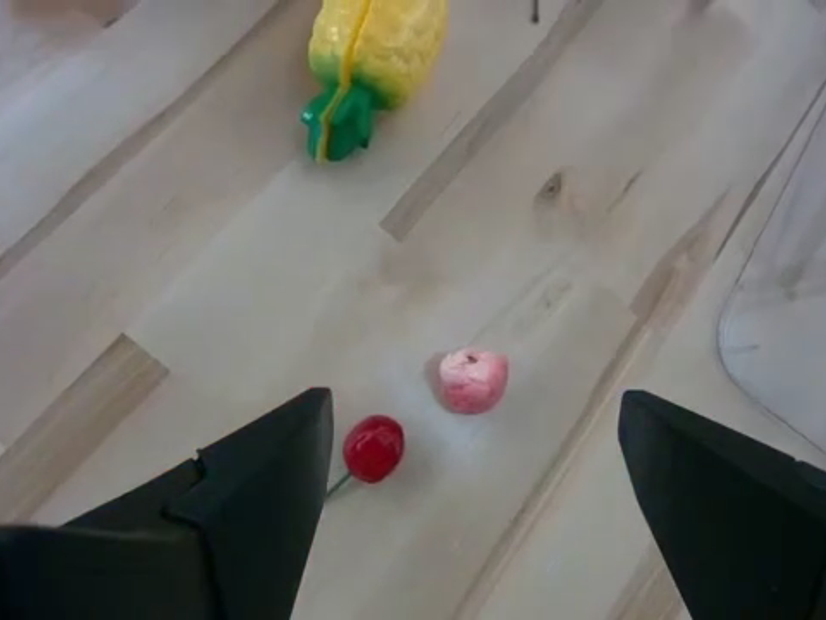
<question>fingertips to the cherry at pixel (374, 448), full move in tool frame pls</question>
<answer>3.0 cm to the left / 6.0 cm down / 7.8 cm forward</answer>
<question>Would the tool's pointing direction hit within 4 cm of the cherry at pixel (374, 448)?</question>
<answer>No</answer>
